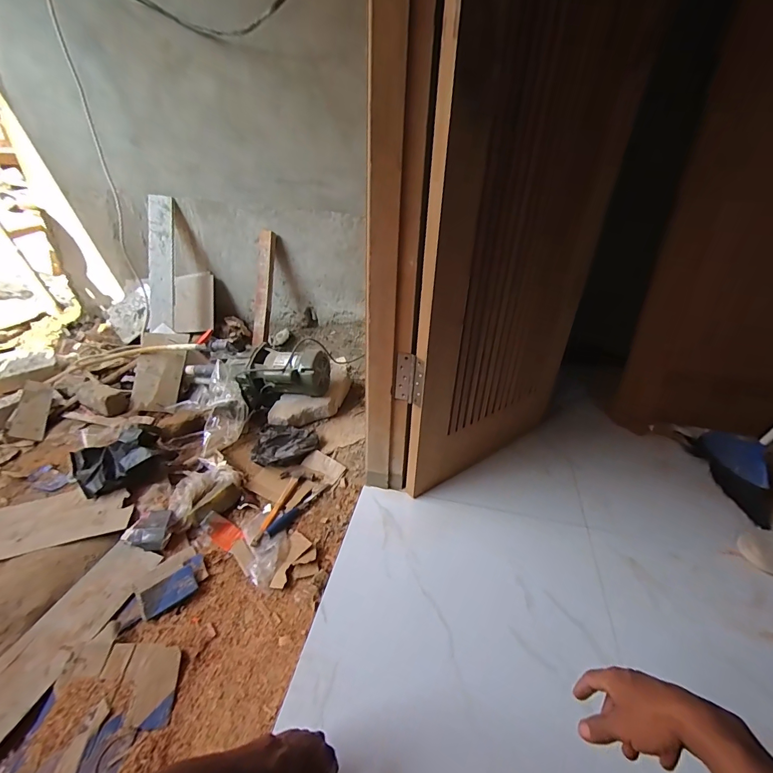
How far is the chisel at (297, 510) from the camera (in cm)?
105.9
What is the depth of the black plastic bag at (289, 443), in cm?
123.7
